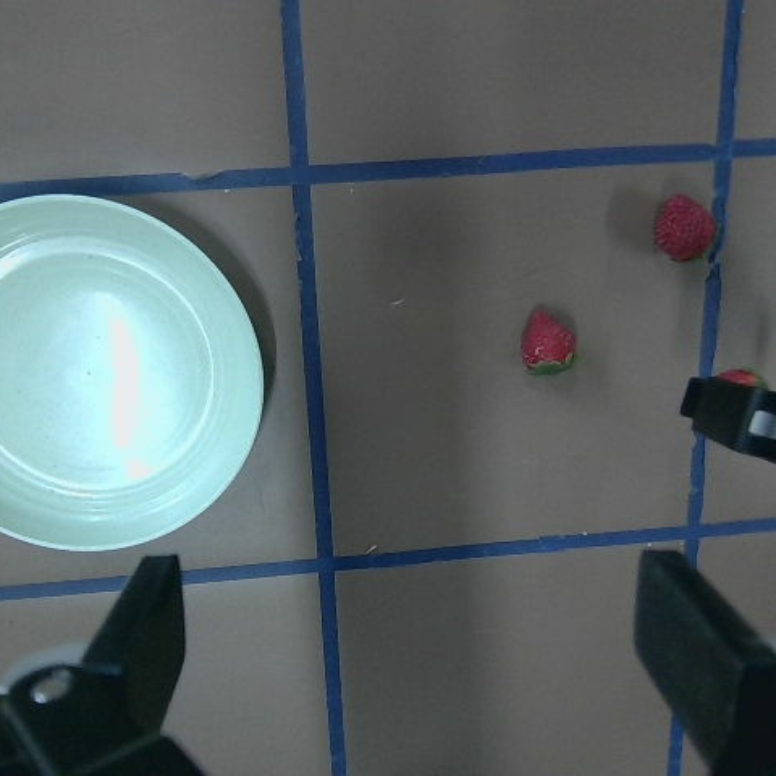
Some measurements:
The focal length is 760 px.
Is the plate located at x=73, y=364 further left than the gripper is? yep
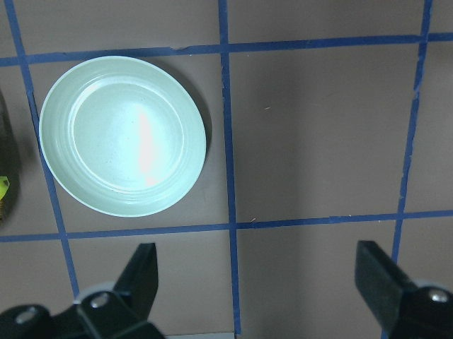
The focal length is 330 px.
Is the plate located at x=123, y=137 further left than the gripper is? yep
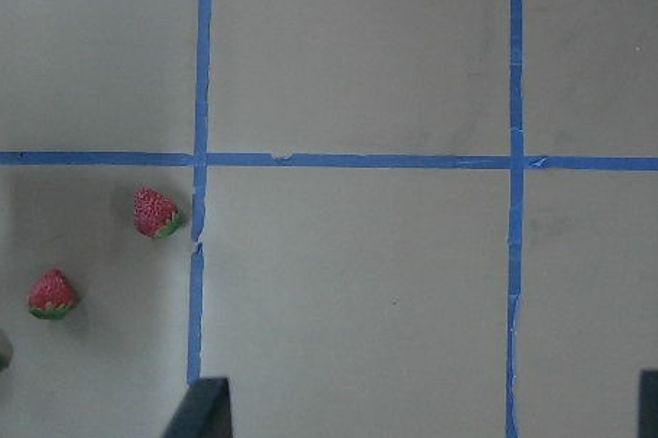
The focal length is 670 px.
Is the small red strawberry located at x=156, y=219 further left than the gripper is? yep
